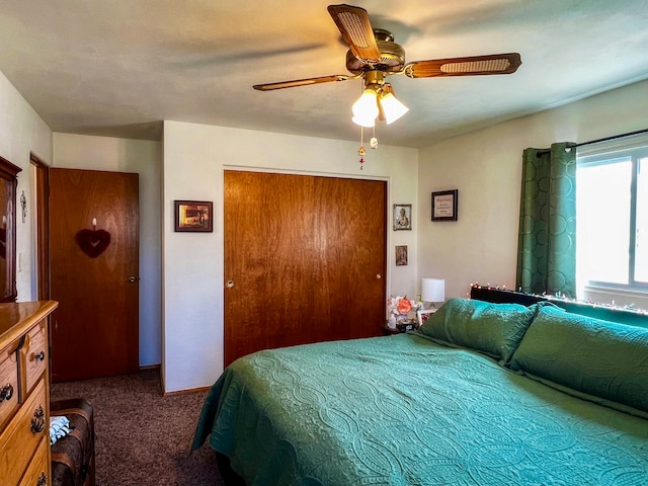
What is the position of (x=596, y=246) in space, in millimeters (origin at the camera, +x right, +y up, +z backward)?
(1873, -24, -2658)

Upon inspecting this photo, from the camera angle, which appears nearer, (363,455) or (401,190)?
(363,455)

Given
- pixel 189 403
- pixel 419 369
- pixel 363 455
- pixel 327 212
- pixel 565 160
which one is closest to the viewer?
pixel 363 455

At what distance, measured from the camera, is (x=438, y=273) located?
13.0 feet

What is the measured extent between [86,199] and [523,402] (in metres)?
3.79

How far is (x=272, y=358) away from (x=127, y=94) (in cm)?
200

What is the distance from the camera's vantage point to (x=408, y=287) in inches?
169

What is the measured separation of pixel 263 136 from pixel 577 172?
2.54 metres

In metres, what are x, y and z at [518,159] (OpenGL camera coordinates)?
(1.57, 0.67, -3.12)

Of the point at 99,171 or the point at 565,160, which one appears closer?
the point at 565,160

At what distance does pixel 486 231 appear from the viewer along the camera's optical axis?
3418 mm

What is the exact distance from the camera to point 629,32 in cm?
179

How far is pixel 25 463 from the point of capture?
1087 mm

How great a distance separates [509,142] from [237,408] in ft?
9.37

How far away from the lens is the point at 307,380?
1.87 m

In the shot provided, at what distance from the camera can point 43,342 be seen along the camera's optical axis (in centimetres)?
133

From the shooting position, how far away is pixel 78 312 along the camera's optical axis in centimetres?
361

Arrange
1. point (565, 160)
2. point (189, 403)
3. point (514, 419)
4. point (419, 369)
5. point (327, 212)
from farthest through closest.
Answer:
point (327, 212), point (189, 403), point (565, 160), point (419, 369), point (514, 419)

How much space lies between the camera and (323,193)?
12.8ft

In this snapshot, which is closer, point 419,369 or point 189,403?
point 419,369

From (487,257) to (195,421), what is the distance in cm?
271

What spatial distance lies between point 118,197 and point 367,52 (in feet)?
10.0

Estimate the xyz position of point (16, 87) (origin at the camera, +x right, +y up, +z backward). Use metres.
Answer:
(-1.96, 0.99, -2.47)
